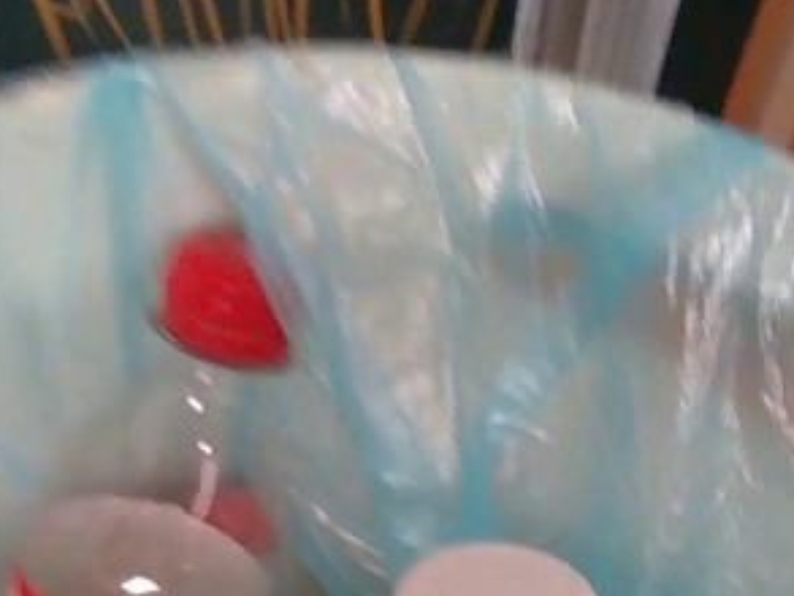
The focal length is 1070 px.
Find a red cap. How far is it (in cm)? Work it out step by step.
Pixel: (218, 312)
Edges: (184, 236), (238, 366)
Apparent size = sqrt((238 - 184)^2 + (366 - 236)^2) = 141 px
Real size: about 2.8 cm
Distance = focal length * real size / apparent size = 1070 * 2.8 / 141 = 21.2 cm
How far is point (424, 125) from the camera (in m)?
0.19
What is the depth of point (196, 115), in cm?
19.8
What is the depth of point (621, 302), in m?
0.19
